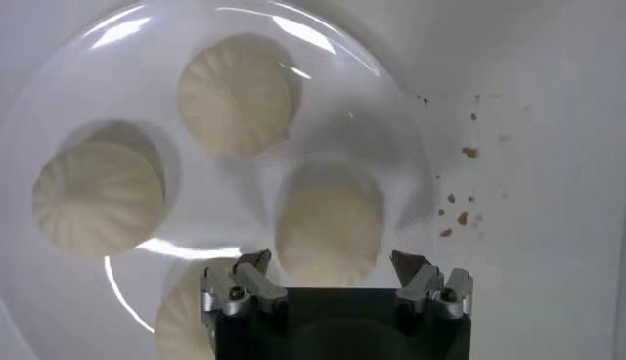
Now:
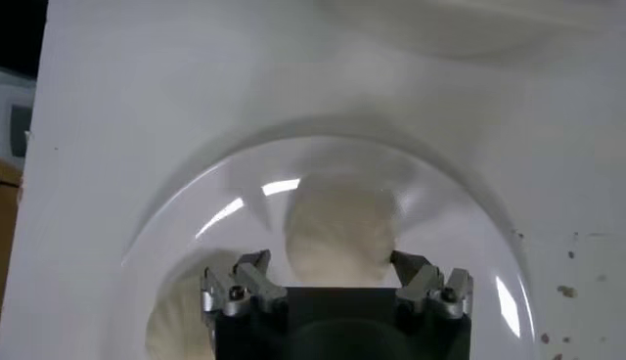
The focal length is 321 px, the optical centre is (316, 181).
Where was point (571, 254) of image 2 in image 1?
[474, 117]
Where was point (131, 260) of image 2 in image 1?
[15, 132]
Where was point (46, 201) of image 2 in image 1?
out of view
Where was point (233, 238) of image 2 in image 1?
[130, 111]
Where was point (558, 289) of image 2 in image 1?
[463, 150]
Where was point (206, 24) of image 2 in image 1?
out of view
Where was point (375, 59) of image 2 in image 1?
out of view
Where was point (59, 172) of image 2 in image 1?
out of view
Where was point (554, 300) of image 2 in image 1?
[459, 162]
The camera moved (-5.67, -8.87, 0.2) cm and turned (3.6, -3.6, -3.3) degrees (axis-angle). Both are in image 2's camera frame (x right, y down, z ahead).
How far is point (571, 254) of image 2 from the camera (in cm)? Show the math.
Match in image 1: (474, 117)
Lens distortion: small
With the camera's turn undone = (474, 117) rotated by (-3.6, 3.6, 3.3) degrees = (501, 146)
Disparity in y = 146 - 254 = -108 px
Pixels from centre = 146 - 181 = -35 px
Depth = (focal length * move down - pixels from centre * move ahead) / disparity = (321 * (-8.87) - (-35) * 0.2) / (-108) = (-2847.27 - (-7)) / (-108) = -2840.27 / (-108) = 26.3 cm
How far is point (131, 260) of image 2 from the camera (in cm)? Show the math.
Match in image 1: (15, 132)
Lens distortion: small
With the camera's turn undone = (15, 132) rotated by (-3.6, 3.6, 3.3) degrees = (56, 139)
Disparity in y = 139 - 260 = -121 px
Pixels from centre = 139 - 181 = -42 px
Depth = (focal length * move down - pixels from centre * move ahead) / disparity = (321 * (-8.87) - (-42) * 0.2) / (-121) = (-2847.27 - (-8.4)) / (-121) = -2838.87 / (-121) = 23.5 cm
